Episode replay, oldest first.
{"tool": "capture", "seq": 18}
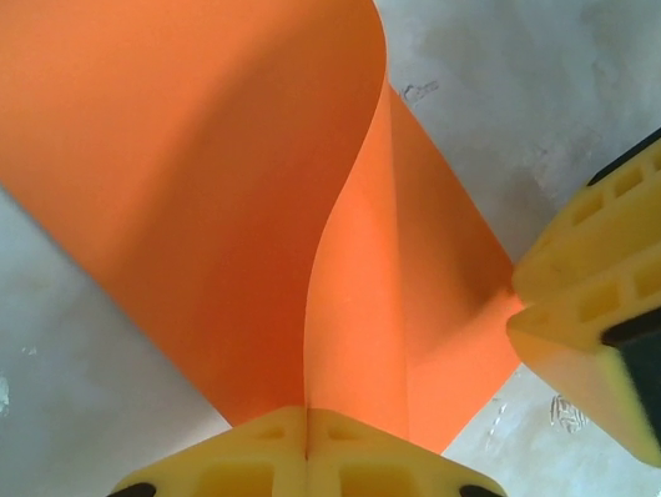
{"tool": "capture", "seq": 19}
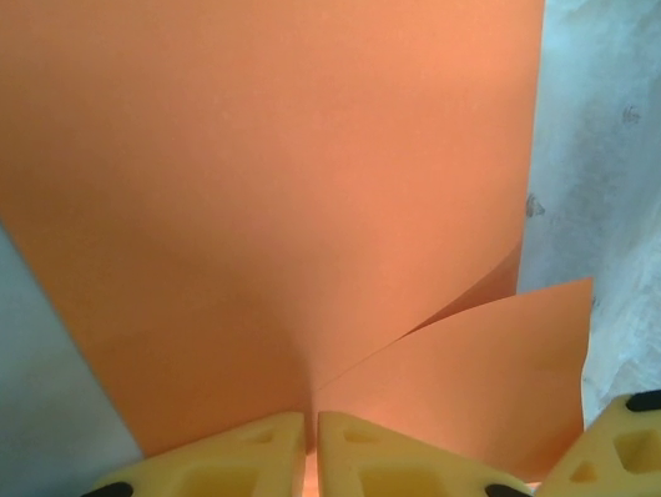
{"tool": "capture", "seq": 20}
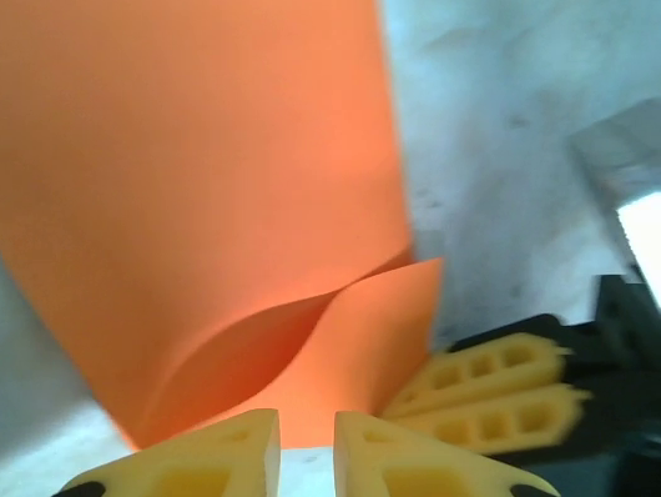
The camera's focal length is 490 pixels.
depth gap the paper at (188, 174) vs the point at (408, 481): 28mm
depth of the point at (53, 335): 89mm
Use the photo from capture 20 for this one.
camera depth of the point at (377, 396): 157mm
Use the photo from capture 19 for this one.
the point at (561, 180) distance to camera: 135mm
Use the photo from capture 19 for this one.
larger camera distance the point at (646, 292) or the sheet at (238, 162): the point at (646, 292)
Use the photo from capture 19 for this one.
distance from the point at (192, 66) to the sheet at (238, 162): 14mm
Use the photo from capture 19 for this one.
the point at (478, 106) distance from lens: 98mm
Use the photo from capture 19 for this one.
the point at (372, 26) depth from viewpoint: 74mm
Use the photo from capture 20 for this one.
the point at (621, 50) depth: 221mm
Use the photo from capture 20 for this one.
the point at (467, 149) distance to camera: 162mm
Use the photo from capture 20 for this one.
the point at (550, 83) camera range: 187mm
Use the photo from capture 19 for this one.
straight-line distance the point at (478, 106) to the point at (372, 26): 34mm
